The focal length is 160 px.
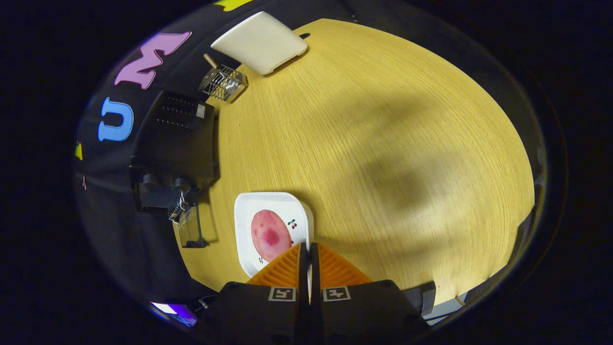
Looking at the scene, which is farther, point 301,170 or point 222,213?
point 222,213

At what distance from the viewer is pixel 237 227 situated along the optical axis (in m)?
0.219

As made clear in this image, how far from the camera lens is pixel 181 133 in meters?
0.243

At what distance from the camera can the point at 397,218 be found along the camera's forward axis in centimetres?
13.0

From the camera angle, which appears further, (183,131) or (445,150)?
(183,131)

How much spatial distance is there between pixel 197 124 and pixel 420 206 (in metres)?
0.420

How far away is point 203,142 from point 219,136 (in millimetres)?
54

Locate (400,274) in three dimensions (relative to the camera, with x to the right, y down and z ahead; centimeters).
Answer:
(9.7, 12.1, 11.3)

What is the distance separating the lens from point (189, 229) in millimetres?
386

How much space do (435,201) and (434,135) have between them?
0.072 meters

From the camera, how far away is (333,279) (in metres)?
0.078

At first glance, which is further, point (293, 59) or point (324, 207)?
point (293, 59)

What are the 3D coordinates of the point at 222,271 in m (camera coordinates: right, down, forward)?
(-0.207, 0.268, 0.280)

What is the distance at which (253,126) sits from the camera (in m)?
0.259

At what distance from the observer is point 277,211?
190 millimetres

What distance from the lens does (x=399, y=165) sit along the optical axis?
0.442ft

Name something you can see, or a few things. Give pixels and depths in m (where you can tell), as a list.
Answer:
- oven [174, 138]
- food [270, 235]: 0.187 m
- white plate [273, 200]: 0.195 m

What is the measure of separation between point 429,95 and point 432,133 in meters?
0.054
